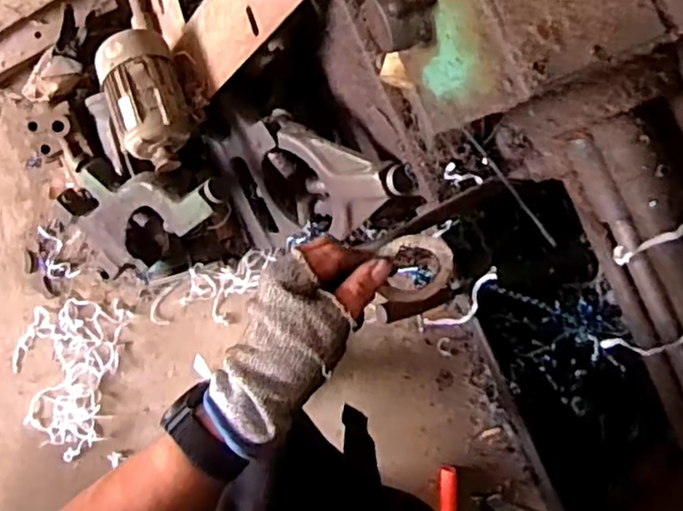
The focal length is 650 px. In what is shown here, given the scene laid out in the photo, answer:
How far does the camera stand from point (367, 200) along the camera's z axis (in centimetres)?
107.2

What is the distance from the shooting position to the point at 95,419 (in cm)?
135.2

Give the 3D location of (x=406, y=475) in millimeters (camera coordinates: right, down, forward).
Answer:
(120, 454, 1459)

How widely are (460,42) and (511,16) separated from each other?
9.6cm

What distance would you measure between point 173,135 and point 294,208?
26.0 cm

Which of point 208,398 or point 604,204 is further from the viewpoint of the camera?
point 604,204

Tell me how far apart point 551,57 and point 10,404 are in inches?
50.28

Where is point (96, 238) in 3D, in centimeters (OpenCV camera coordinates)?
(-49.5, -3.5, 124.9)

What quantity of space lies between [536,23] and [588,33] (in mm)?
41

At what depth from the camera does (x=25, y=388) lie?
1339mm

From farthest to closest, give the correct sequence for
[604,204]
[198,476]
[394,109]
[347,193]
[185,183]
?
1. [185,183]
2. [347,193]
3. [394,109]
4. [604,204]
5. [198,476]

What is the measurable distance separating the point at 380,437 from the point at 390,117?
768 millimetres

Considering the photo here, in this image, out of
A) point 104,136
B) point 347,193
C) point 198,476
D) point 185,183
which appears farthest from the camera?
point 185,183

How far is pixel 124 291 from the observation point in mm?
1354

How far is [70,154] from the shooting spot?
1226 mm

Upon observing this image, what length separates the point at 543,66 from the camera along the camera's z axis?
562 mm

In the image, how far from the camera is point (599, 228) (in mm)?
787

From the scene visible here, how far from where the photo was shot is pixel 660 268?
28.22 inches

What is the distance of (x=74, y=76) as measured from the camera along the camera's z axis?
1.227m

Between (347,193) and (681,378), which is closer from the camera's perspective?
(681,378)

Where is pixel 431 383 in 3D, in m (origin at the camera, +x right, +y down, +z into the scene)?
(0.175, 0.264, 1.459)

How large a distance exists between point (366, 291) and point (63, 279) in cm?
105.8

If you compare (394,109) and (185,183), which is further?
(185,183)
